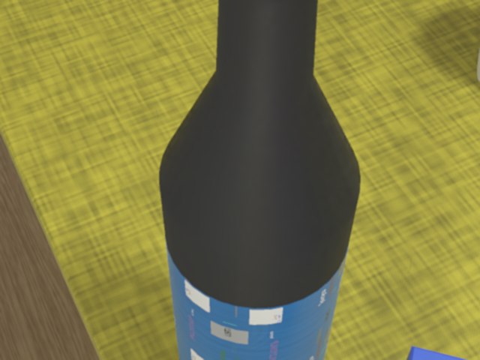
(1) What's the distance to the surface at 115,161 from the camera position (mm)?
Solution: 548 mm.
(2) How far into the scene is the surface at 265,3, counting from the camera (mm)?
Solution: 225 mm.
(3) Which of the surface at 12,140 or the surface at 316,218 is the shorter distance from the camera?
Solution: The surface at 316,218.
(4) What is the depth value of the surface at 13,288 (mm)?
Solution: 1187 mm.
(5) Range to the surface at 313,350 (mm)?
Solution: 370 mm.
(6) Depth of the surface at 202,350 from the viewer (mm)?
Solution: 363 mm.
(7) Distance from the surface at 316,218 to the surface at 115,161 (mm)?
Solution: 287 mm.
